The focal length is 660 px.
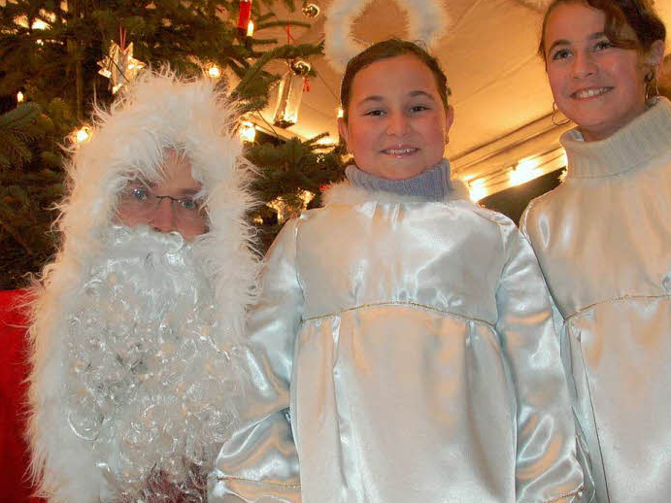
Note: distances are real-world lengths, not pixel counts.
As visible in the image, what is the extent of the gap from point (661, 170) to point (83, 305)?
166 centimetres

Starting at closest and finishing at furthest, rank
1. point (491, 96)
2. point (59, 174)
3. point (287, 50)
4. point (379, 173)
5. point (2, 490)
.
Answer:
point (2, 490)
point (379, 173)
point (59, 174)
point (287, 50)
point (491, 96)

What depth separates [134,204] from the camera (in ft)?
6.13

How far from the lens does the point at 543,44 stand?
2140mm

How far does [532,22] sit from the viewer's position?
5.55m

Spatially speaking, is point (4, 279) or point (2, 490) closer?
point (2, 490)

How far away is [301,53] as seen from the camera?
320cm

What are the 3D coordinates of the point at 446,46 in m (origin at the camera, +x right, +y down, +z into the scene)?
(0.96, -1.78, 5.78)

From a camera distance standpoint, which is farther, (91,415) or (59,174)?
(59,174)

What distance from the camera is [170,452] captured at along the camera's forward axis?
1727mm

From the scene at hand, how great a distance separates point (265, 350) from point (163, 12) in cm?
178

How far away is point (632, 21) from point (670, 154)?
416 mm

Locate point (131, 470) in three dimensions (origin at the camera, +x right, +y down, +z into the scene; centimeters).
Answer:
(-52, 56, 169)

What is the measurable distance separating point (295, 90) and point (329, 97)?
3026 mm

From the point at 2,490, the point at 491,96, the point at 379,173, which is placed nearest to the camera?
the point at 2,490

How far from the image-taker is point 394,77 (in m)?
1.96

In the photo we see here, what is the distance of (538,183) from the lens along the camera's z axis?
710 cm

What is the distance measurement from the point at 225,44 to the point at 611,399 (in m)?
2.32

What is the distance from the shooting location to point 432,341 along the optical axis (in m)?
1.72

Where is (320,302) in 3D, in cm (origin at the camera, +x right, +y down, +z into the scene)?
(-4, 14, 185)

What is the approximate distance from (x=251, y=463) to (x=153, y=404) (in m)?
0.30

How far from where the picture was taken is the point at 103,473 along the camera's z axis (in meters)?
1.68

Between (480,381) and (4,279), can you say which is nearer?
(480,381)
